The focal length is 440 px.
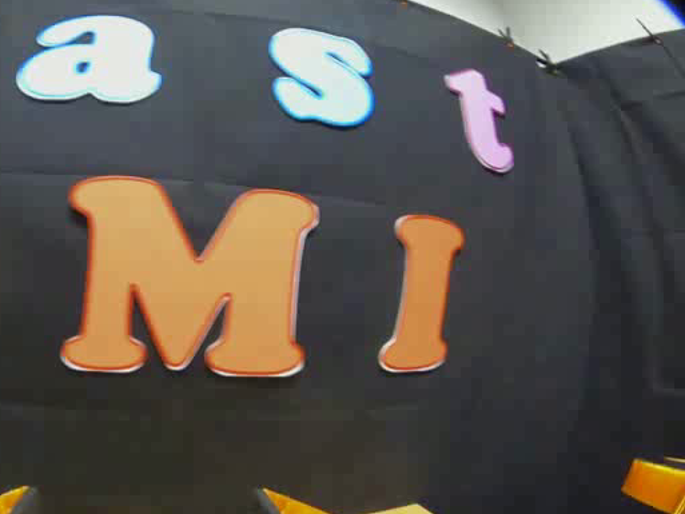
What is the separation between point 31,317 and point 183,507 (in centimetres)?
44.7

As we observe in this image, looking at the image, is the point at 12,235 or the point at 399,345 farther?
the point at 399,345

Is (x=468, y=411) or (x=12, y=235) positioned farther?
(x=468, y=411)

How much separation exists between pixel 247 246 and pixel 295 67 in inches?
13.70

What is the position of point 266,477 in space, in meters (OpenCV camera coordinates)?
(-0.094, 0.401, 0.606)

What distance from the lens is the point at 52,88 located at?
0.49 meters

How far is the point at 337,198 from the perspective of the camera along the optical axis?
0.64 meters

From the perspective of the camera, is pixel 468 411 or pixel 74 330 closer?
pixel 74 330

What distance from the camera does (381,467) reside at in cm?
66.0

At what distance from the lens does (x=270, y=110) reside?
622 millimetres

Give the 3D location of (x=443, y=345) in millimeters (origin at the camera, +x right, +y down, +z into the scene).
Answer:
(174, 150, 679)

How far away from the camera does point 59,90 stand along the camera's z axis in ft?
1.62

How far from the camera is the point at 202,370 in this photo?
1.869ft

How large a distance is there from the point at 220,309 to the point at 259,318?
0.191 ft

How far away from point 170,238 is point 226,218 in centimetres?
8.6

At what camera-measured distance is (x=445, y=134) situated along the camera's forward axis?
0.70m

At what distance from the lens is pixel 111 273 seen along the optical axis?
0.52 metres

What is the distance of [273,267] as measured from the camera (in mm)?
605

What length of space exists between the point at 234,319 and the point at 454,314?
35.6 cm

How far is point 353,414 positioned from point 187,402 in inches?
10.36

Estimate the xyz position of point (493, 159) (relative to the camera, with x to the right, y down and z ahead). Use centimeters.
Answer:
(29.0, -19.7, 73.1)
